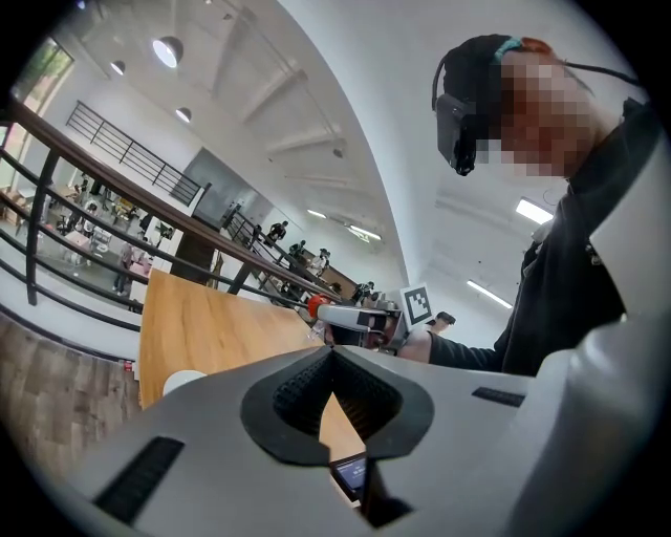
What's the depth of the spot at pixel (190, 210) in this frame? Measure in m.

Roughly 2.606 m from the viewpoint.

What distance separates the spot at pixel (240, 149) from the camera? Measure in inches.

It's about 127.4 in away.

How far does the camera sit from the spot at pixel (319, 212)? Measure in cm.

The depth is 477.4 cm.

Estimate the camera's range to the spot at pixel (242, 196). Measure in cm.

Roughly 419.0 cm from the viewpoint.

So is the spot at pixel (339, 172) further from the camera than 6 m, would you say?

no

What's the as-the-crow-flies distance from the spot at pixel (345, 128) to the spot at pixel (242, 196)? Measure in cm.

roughly 465.0 cm

